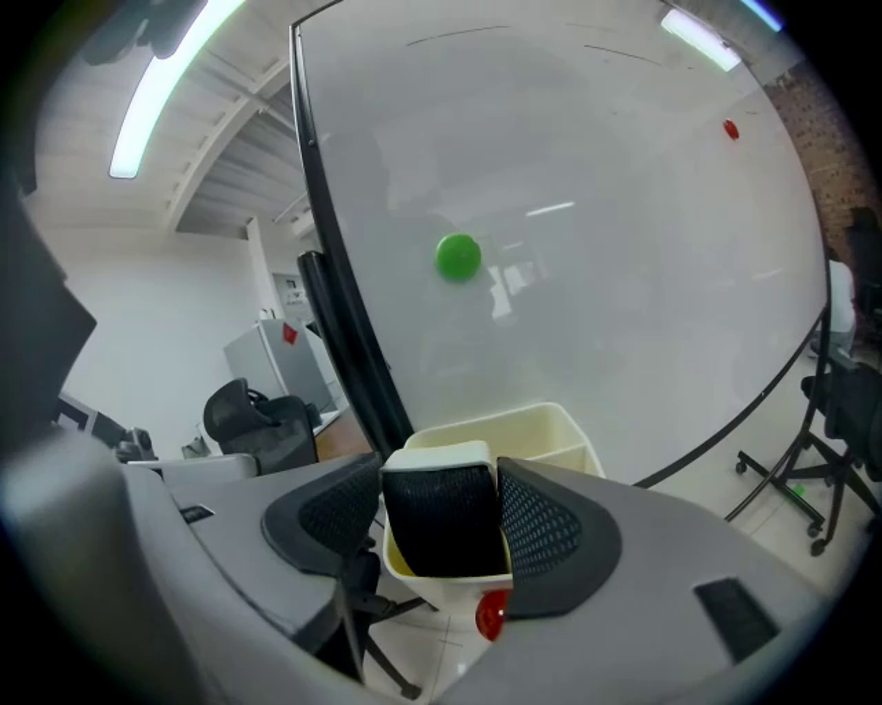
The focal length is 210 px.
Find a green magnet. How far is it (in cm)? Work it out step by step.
Position in the image: (458, 255)
Endpoints: (436, 256), (480, 256)
Span in pixels = 480 - 436 = 44 px
True span: about 3.1 cm
Distance from the camera = focal length * true span / span in pixels = 210 * 3.1 / 44 = 14.8 cm
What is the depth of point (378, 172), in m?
0.14
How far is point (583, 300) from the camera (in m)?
0.14
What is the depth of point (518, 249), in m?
0.14
